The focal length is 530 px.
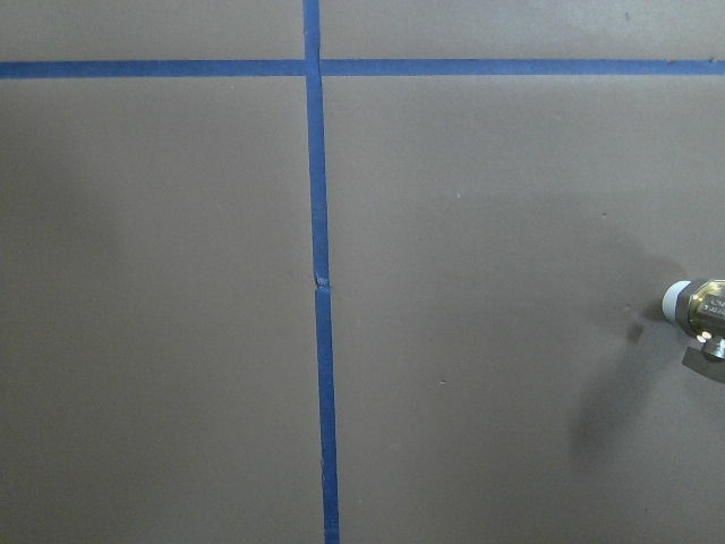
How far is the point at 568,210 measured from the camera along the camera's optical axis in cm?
34.8

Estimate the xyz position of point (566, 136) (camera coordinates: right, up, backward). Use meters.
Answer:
(0.133, 0.090, -0.344)

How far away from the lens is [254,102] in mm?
323

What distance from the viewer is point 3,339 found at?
320 mm

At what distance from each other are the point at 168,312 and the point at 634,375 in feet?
1.028

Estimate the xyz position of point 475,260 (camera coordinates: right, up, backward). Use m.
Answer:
(0.073, 0.010, -0.345)

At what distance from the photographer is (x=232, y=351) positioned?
334 millimetres

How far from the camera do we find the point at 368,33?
12.87 inches

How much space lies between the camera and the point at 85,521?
0.333 meters

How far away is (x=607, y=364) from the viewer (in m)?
0.359

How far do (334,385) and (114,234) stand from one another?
0.166 m

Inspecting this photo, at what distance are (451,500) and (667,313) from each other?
193 mm

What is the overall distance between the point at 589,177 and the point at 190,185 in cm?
25.6

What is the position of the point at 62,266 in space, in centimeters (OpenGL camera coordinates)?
(-18.3, 0.5, -32.0)

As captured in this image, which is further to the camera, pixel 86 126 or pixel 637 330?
pixel 637 330

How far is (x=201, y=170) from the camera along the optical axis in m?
0.323

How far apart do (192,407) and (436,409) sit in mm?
158

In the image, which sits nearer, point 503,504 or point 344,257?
point 344,257

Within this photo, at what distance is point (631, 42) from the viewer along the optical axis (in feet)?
1.126

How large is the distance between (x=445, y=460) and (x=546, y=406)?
3.06 inches
